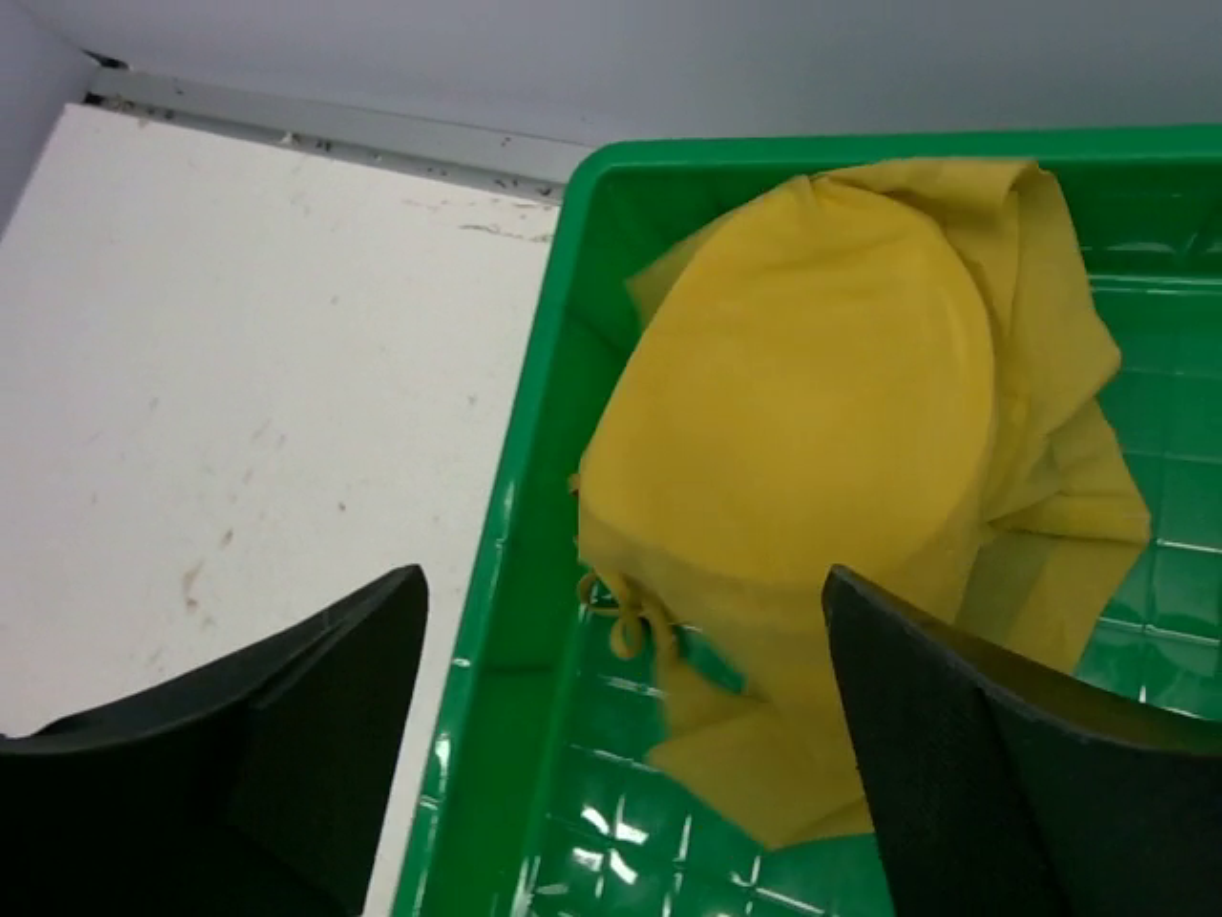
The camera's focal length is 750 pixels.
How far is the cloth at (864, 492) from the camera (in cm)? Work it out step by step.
True size ≈ 16.3 cm
Opposite edges: (603, 581), (1101, 412)
Size in the image = sqrt((1101 - 603)^2 + (581 - 412)^2) = 526 px
Depth = focal length * true size / size in the image = 750 * 16.3 / 526 = 23.2 cm
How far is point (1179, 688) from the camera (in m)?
0.219
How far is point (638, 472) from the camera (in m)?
0.250
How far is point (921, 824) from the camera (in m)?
0.098
